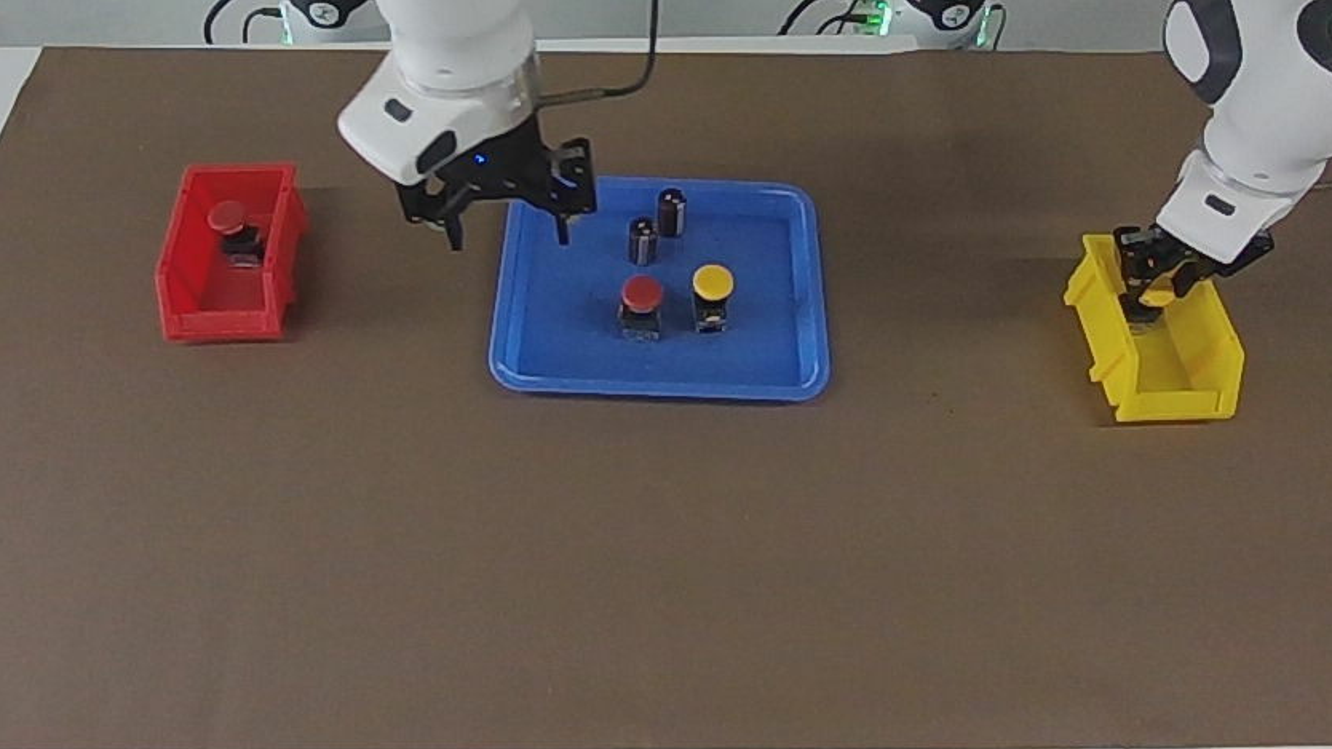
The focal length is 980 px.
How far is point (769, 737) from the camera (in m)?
0.79
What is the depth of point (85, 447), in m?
0.92
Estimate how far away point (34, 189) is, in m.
1.10
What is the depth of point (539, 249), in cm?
105.8
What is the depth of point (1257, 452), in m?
0.94
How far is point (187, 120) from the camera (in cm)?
116.5
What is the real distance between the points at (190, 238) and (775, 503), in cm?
64.3
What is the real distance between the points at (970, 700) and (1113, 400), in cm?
32.6
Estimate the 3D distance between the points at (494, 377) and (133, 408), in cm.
34.8
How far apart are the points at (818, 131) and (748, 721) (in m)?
0.66
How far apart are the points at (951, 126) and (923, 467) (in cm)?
43.9
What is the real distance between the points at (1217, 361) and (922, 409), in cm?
28.4
